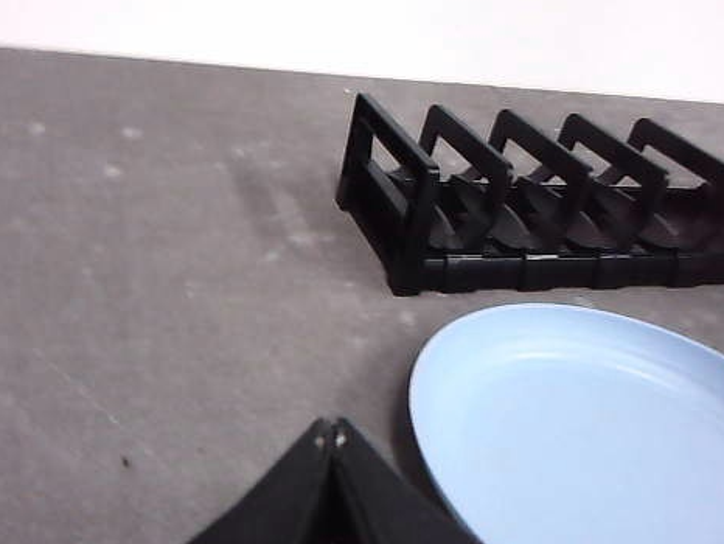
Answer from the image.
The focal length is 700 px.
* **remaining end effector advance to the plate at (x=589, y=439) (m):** 0.174
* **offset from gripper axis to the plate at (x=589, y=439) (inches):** 4.6 to the right; 4.0 down
